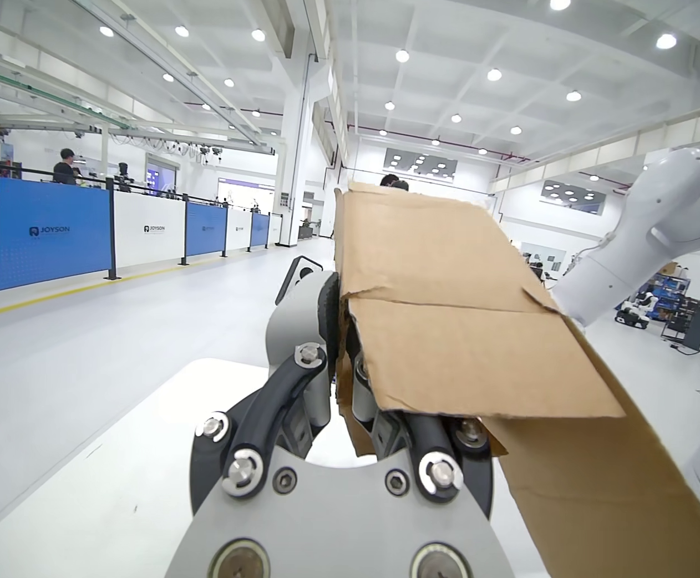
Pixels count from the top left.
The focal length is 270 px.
How big is the depth gap between the point at [573, 173] and the point at [447, 17]? Measure in cm.
Looks like 293 centimetres.
What distance separates the point at [537, 209] from the camera? Measure in cm.
It's about 986 centimetres away.
What depth does the camera see the point at [80, 132] at? Measure in cm.
Looks like 658 centimetres.
Tell me the distance from the viewpoint to the point at [171, 132]. Measure in cm.
Approximately 745 centimetres.
Distance from camera to the point at [212, 28]: does it exceed 1000 centimetres?
No.
The point at [245, 290] — depth? Measure in cm.
The depth is 358 centimetres.
